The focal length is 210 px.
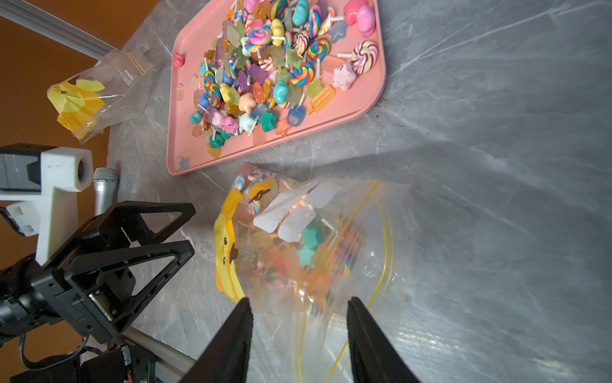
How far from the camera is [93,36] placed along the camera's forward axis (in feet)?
2.15

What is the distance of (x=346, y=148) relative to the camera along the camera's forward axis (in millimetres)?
214

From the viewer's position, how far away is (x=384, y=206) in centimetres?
18.9

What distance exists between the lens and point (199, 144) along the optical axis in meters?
0.36

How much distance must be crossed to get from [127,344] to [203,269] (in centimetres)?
26.9

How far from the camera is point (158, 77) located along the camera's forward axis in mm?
488

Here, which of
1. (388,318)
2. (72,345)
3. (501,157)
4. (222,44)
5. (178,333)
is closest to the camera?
(501,157)

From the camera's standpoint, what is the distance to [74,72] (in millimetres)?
641

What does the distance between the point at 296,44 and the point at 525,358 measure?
12.21 inches

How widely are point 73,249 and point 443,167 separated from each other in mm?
329

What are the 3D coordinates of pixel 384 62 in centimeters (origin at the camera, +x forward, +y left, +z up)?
(18.7, -7.4, 10.1)

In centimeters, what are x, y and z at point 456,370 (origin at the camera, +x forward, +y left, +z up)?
(15.1, -11.1, -12.1)

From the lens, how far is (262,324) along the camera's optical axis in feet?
0.82

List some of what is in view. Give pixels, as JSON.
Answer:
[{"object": "bag", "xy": [298, 252]}]

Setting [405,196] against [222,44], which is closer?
[405,196]

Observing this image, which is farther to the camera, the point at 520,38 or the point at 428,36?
the point at 428,36

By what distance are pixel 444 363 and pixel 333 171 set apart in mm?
164

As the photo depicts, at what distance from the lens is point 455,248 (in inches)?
6.23
